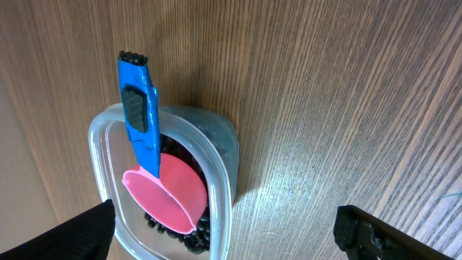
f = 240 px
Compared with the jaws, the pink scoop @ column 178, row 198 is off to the left.
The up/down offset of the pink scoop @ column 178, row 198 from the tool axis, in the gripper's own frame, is 1.8 inches down.
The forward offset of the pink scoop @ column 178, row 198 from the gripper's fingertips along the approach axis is 2.4 inches.
